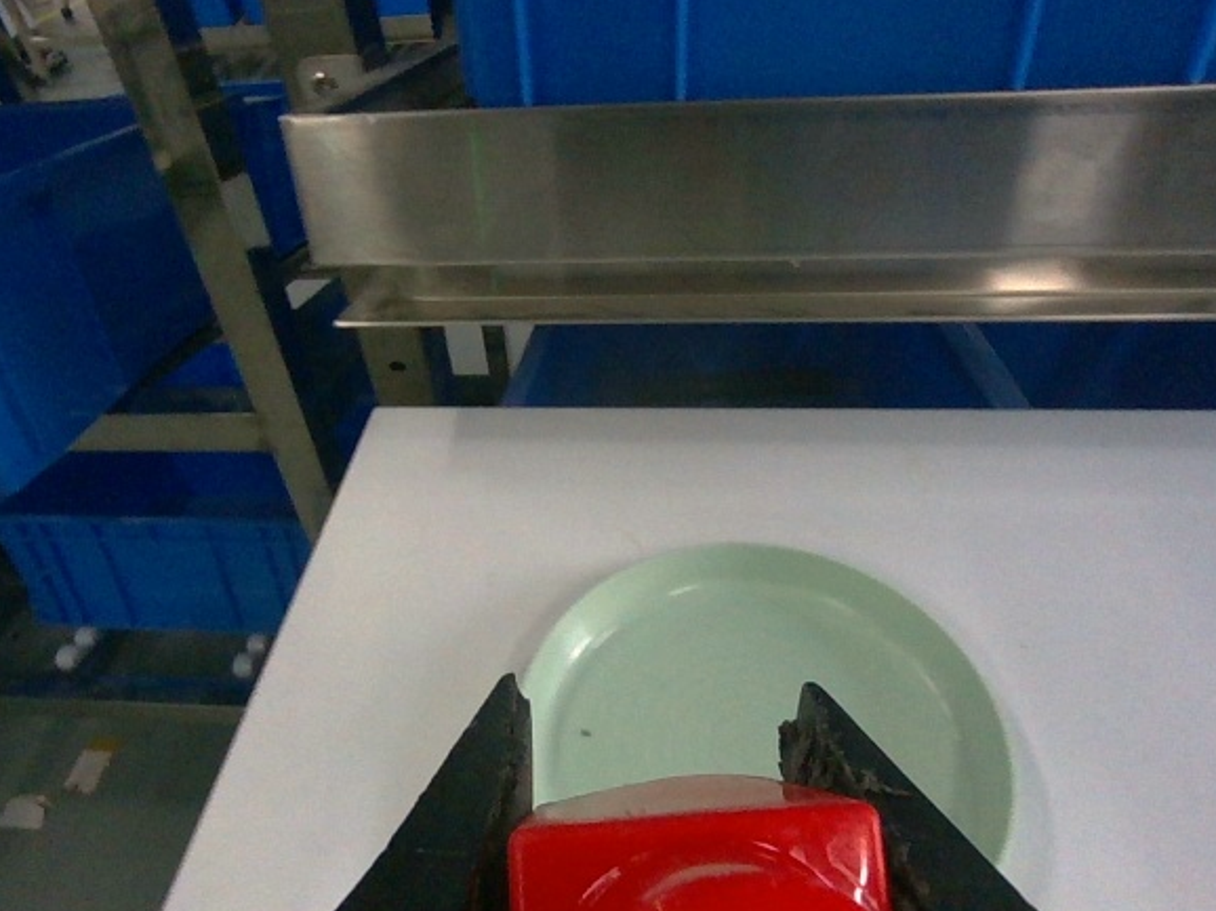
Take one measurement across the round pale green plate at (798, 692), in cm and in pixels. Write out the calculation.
True span ~ 17.9 cm
Edge pixels: (535, 660), (999, 717)
Apparent span = sqrt((999 - 535)**2 + (717 - 660)**2) = 467 px
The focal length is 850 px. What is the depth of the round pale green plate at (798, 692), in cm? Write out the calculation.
Distance = focal length * true span / apparent span = 850 * 17.9 / 467 = 32.6 cm
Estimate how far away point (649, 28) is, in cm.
33.7
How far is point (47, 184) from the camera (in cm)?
54.6
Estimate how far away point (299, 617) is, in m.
0.397
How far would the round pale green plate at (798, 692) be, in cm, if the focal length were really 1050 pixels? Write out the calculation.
Distance = focal length * true span / apparent span = 1050 * 17.9 / 467 = 40.2 cm
